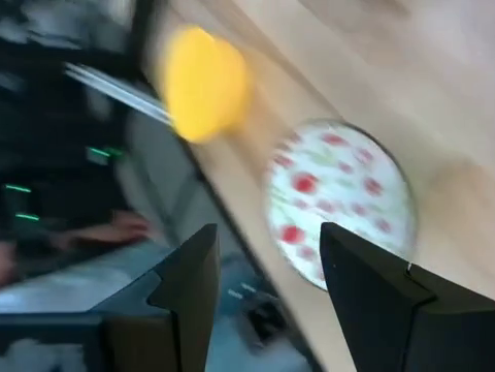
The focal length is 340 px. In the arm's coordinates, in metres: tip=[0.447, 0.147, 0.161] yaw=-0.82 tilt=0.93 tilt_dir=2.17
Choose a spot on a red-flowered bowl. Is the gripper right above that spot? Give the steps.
Red-flowered bowl: pixel (336, 182)
Going straight down, the gripper lands at: (477, 178)
Gap right in the image ≈ -0.087 m
Gap up in the image ≈ -0.015 m
Image right, in the arm's axes = (cos(yaw), sin(yaw)) = (cos(-0.82), sin(-0.82)) = (0.682, -0.731)
Image up, in the arm's axes = (-sin(yaw), cos(yaw)) = (0.731, 0.682)
Move = gap right · image right + gap up · image up = -0.087 · (0.682, -0.731) + (-0.015) · (0.731, 0.682) = (-0.070, 0.053) m
New position = tip + move = (0.447, 0.147) + (-0.070, 0.053) = (0.377, 0.200) m
Length of the move = √((-0.070)² + 0.053²) = 0.088 m
Lined up (within 0.02 m)? 0.088 ≥ 0.02, so no
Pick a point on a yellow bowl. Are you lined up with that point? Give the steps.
Yellow bowl: pixel (206, 79)
Going straight down, the gripper lands at: (477, 178)
Gap right in the image ≈ -0.251 m
Gap up in the image ≈ 0.071 m
Image right, in the arm's axes = (cos(yaw), sin(yaw)) = (cos(-0.82), sin(-0.82)) = (0.682, -0.731)
Image up, in the arm's axes = (-sin(yaw), cos(yaw)) = (0.731, 0.682)
Move = gap right · image right + gap up · image up = -0.251 · (0.682, -0.731) + 0.071 · (0.731, 0.682) = (-0.119, 0.232) m
New position = tip + move = (0.447, 0.147) + (-0.119, 0.232) = (0.328, 0.379) m
Length of the move = √((-0.119)² + 0.232²) = 0.261 m
Lined up (within 0.02 m)? 0.261 ≥ 0.02, so no
